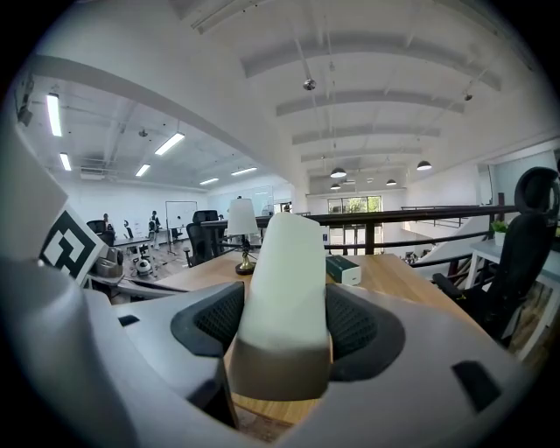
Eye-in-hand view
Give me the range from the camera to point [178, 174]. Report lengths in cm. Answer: The depth is 474.8 cm.
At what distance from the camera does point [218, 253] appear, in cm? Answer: 132.2 cm, roughly.
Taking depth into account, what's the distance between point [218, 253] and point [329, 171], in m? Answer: They're about 5.910 m apart.
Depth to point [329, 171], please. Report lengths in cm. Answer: It's 574.6 cm away.
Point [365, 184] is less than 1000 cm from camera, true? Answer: yes
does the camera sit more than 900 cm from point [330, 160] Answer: no
